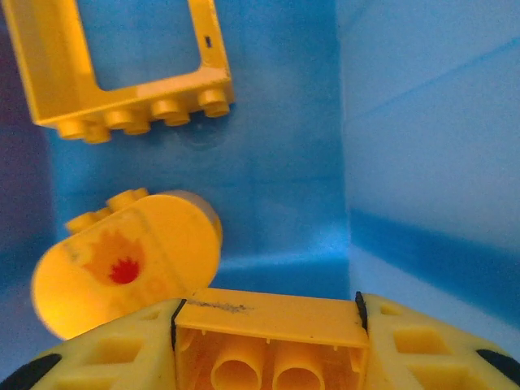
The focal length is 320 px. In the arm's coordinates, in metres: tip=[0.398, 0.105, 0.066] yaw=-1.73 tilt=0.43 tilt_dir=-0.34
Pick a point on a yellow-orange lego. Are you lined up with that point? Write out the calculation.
Yellow-orange lego: pixel (272, 341)
Where the gripper would land: (266, 315)
Error right in the image ~ 0.000 m
Error up in the image ~ 0.000 m
Image right, in the arm's axes = (cos(yaw), sin(yaw)) = (cos(-1.73), sin(-1.73)) = (-0.159, -0.987)
Image up, in the arm's axes = (-sin(yaw), cos(yaw)) = (0.987, -0.159)
Move = error right * image right + error up * image up = 0.000 * (-0.159, -0.987) + 0.000 * (0.987, -0.159) = (0.000, 0.000) m
Goal = tip + move = (0.398, 0.105) + (0.000, 0.000) = (0.398, 0.105) m
Length of the move = sqrt(0.000**2 + 0.000**2) = 0.000 m
Lined up (within 0.02 m)? 0.000 < 0.02, so yes
